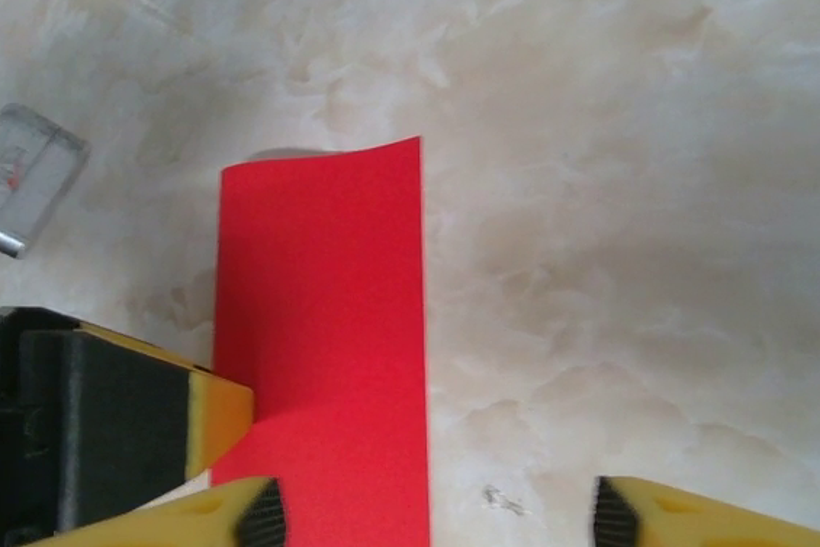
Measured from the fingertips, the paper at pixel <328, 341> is 133 millimeters away.
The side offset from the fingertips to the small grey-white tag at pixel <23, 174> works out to 124 millimeters left.
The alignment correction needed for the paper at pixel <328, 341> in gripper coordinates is 42 millimeters left and 41 millimeters down.
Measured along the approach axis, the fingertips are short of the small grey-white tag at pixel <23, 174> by 99 millimeters.
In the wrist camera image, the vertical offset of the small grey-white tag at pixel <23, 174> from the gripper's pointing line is 30 millimeters up.
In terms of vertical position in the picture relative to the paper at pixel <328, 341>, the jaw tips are further down.
